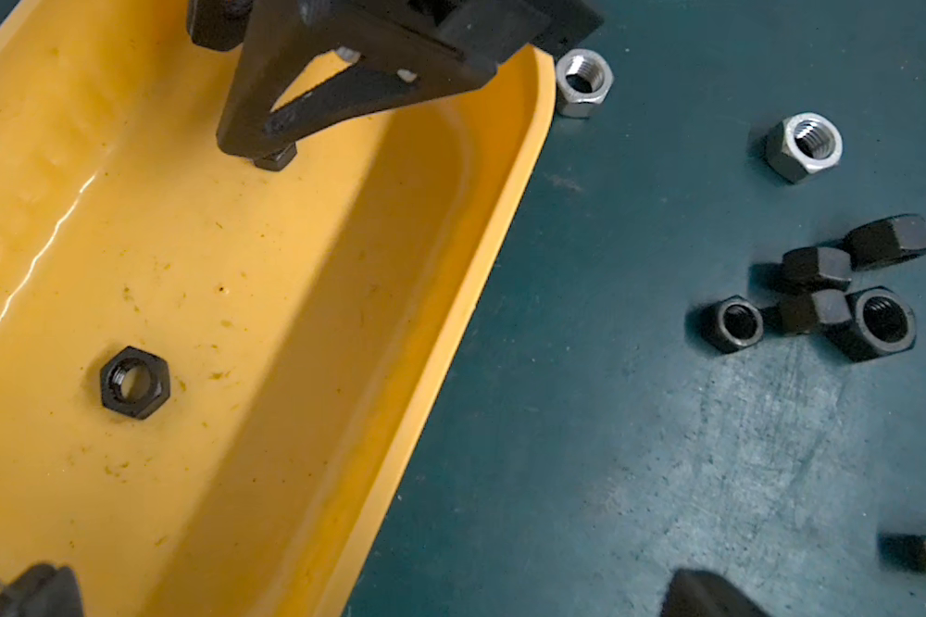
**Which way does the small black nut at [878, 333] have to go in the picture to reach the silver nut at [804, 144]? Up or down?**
up

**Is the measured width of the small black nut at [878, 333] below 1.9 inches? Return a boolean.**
true

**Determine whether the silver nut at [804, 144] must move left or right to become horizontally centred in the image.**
left

